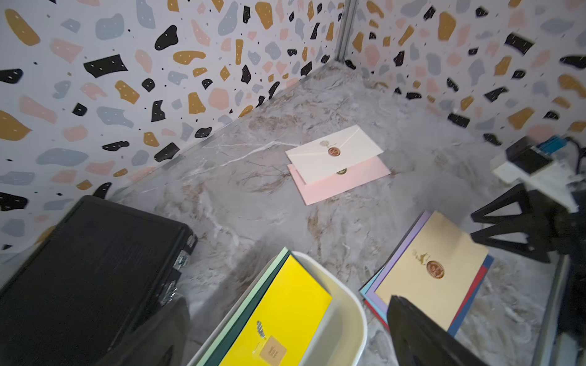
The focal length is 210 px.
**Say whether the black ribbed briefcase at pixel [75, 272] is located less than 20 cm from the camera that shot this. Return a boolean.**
False

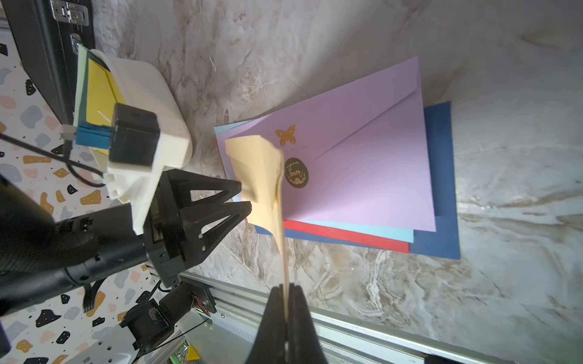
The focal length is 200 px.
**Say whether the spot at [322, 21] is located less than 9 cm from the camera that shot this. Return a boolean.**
False

